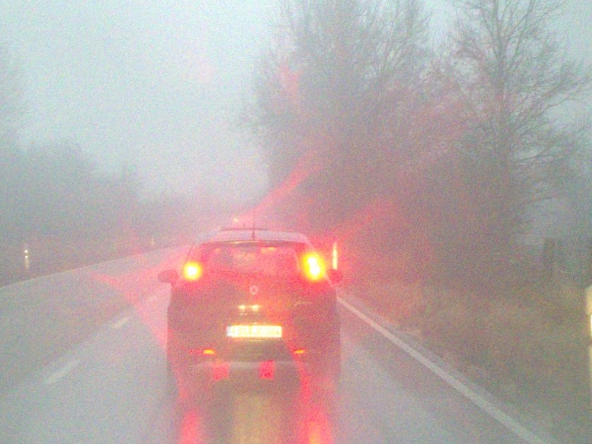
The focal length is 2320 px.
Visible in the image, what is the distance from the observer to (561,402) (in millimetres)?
18596

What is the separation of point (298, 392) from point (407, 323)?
1167 millimetres

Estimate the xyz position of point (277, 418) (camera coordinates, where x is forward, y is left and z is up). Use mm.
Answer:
(21145, 168, -1781)

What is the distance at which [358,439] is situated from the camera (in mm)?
21100

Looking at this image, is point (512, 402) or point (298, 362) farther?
point (298, 362)

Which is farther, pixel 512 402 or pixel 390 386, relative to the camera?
pixel 390 386

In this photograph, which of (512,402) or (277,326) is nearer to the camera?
(512,402)

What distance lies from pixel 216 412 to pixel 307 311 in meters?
1.23

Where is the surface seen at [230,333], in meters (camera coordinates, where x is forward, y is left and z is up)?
(21.17, 0.60, -1.01)

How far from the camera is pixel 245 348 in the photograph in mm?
21139

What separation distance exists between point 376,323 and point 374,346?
0.22m

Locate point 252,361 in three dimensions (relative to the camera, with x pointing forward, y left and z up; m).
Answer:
(21.16, 0.40, -1.27)

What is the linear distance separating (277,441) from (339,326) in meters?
1.19

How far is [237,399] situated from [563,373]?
3.79 m

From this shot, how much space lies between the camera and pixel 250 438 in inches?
833

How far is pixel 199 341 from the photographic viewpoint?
69.2 feet

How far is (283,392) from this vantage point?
21102 mm

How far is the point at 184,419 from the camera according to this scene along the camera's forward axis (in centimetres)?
2114

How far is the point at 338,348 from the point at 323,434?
794mm

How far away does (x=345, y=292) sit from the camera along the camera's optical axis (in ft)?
69.4

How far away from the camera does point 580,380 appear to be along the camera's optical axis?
18.5 m
